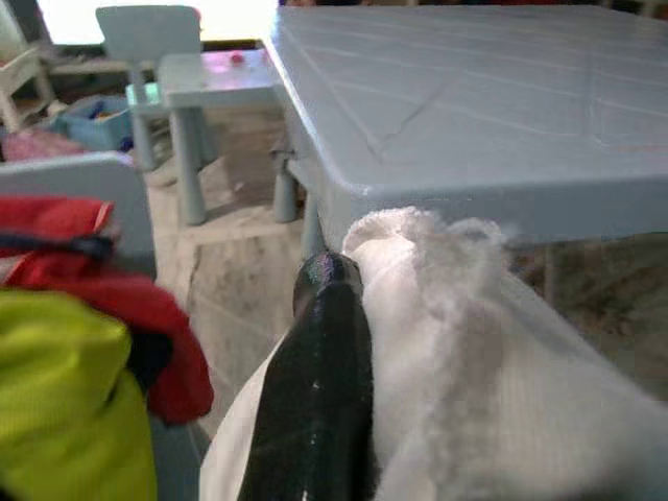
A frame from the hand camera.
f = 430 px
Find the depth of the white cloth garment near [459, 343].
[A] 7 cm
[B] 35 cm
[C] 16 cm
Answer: A
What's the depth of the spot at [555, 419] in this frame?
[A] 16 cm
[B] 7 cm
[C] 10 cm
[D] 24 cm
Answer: B
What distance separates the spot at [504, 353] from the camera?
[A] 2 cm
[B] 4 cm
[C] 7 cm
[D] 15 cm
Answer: C
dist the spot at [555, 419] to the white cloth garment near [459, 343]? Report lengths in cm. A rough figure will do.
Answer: 2 cm
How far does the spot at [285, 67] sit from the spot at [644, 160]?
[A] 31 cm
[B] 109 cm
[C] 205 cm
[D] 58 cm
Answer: A
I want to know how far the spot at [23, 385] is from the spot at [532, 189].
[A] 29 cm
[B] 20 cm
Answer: A
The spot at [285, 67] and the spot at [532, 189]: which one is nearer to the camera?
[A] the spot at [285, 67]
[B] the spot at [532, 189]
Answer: B
